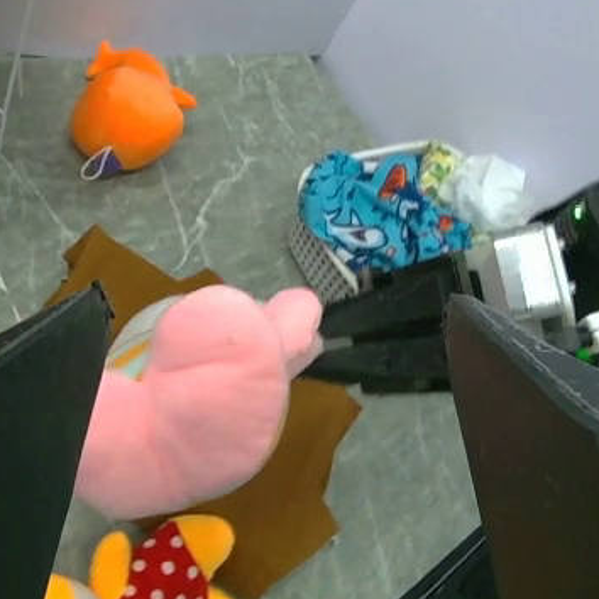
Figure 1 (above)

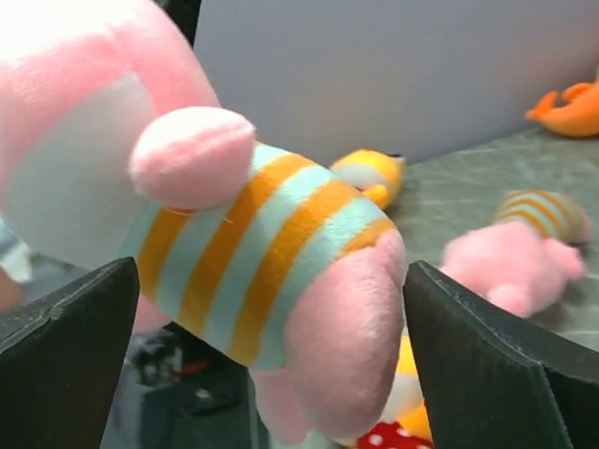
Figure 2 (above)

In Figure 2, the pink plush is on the right.
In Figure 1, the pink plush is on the left.
